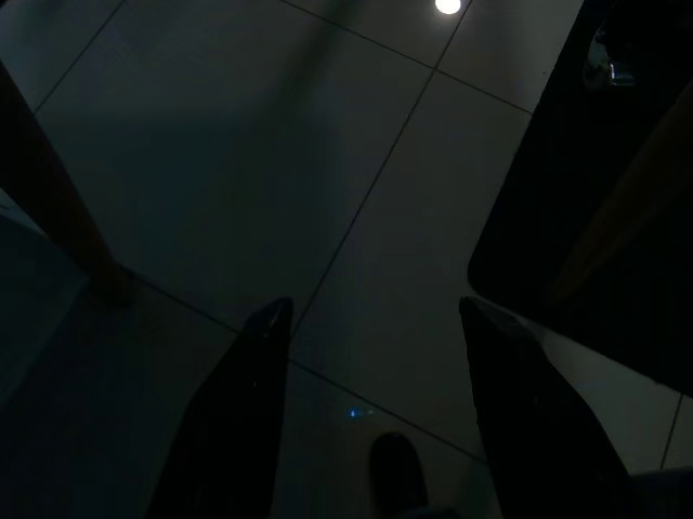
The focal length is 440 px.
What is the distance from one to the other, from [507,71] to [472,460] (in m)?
0.684

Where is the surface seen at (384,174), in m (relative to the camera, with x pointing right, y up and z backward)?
(0.065, 0.146, -0.749)

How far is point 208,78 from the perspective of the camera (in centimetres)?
81.3

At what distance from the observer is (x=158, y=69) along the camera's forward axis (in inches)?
31.90

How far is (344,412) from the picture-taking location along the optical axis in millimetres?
625

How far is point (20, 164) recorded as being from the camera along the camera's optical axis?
0.300m

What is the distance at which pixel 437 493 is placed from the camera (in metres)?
0.598

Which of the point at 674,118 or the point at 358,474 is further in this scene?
the point at 358,474

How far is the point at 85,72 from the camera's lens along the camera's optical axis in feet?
2.631

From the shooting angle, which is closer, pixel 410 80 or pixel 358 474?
pixel 358 474

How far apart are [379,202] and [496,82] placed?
33.3 centimetres

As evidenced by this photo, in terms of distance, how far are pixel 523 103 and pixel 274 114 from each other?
0.463 metres

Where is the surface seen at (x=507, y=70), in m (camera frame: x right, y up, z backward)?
(0.302, 0.356, -0.805)

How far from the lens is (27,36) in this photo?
0.807m

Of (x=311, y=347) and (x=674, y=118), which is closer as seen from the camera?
(x=674, y=118)

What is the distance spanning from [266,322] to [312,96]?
0.782m

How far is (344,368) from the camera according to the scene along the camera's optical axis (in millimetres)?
643
